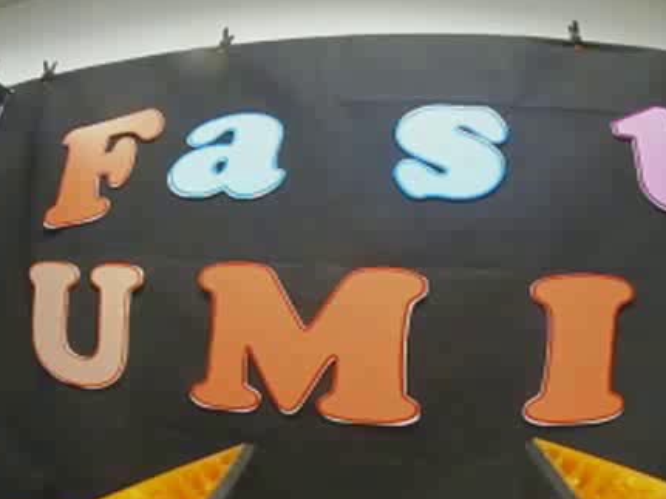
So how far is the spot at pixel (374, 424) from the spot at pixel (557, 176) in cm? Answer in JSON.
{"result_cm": 55.1}
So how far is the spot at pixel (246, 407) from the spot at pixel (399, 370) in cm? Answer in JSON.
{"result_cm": 24.8}
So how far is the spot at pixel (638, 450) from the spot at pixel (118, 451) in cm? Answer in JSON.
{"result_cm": 87.4}
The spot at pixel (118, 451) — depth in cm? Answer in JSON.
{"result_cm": 77.1}
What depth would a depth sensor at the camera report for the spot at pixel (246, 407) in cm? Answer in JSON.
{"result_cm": 74.6}
